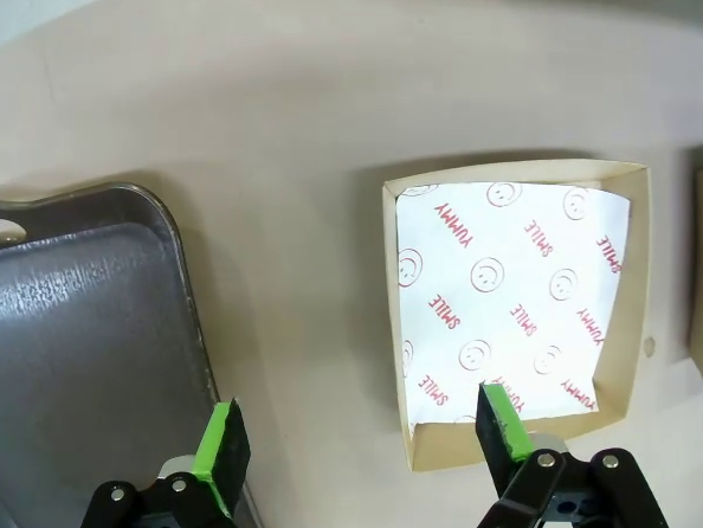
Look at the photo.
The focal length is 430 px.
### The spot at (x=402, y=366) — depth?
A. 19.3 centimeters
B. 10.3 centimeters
A

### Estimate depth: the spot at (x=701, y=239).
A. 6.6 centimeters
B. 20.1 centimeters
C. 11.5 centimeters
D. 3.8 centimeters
B

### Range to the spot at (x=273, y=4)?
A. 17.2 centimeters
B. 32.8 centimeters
A

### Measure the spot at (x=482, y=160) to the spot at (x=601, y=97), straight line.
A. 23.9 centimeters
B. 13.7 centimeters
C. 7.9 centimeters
C

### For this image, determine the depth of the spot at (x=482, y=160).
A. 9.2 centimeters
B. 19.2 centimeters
B

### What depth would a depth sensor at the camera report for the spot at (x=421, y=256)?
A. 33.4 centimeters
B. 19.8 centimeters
B

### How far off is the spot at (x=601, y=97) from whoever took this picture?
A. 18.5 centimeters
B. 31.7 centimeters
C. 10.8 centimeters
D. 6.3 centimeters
A

